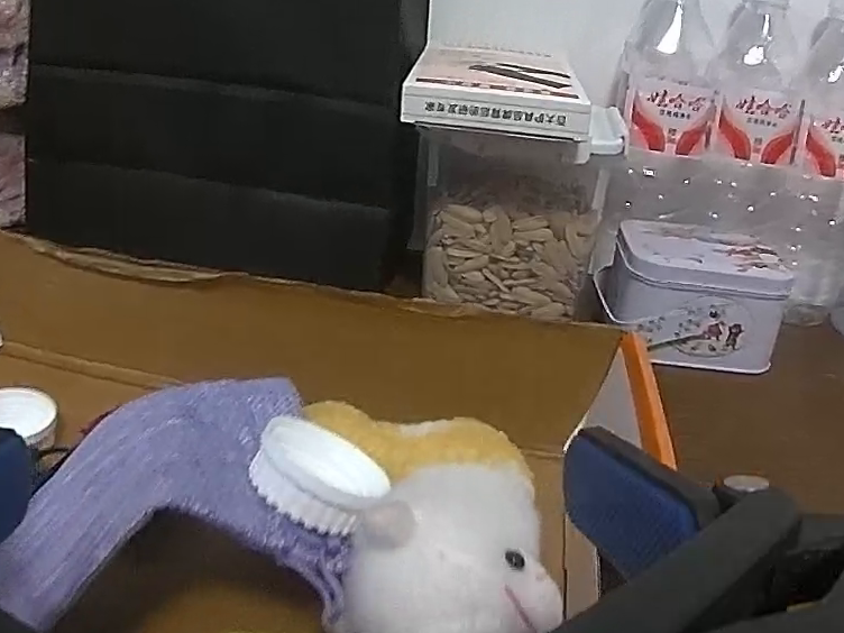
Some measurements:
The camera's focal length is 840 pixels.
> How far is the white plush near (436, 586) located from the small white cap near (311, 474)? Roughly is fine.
Around 5 cm
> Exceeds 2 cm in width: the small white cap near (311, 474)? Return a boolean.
True
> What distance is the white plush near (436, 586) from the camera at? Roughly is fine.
Around 20 cm
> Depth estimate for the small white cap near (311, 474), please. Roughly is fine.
Around 22 cm
